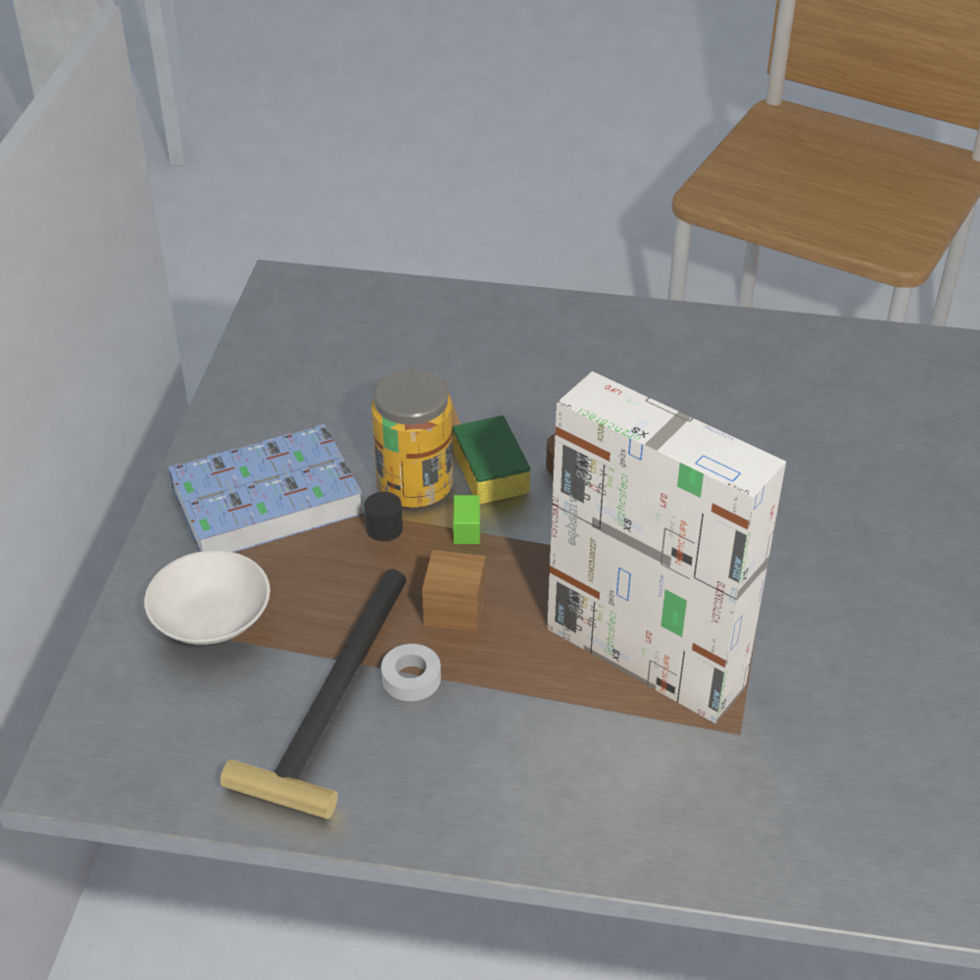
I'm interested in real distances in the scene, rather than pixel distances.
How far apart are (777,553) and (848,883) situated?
1.383ft

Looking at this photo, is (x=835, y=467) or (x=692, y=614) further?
(x=835, y=467)

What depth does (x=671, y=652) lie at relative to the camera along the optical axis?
1.53 m

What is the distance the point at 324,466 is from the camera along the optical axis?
1.77 meters

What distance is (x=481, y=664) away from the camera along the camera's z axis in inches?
63.12

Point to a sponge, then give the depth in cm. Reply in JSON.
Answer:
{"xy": [491, 459], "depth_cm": 177.4}

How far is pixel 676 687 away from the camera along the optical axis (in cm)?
155.4

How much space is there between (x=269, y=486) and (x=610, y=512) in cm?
46.1

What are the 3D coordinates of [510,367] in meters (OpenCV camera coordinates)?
(0.025, -0.156, 1.961)

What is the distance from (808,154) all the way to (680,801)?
152.2 cm

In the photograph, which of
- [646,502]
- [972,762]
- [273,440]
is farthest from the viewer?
[273,440]

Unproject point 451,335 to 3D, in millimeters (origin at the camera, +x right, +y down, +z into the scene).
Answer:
(-50, -200, 2007)

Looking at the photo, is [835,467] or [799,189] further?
[799,189]

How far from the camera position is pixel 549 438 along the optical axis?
1811 mm

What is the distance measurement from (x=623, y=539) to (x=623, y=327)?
0.61 m

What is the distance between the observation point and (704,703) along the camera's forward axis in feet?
5.05

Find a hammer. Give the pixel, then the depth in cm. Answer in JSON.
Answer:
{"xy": [318, 717], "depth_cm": 152.2}

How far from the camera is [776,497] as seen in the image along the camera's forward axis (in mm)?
1388

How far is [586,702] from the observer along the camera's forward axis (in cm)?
156.8
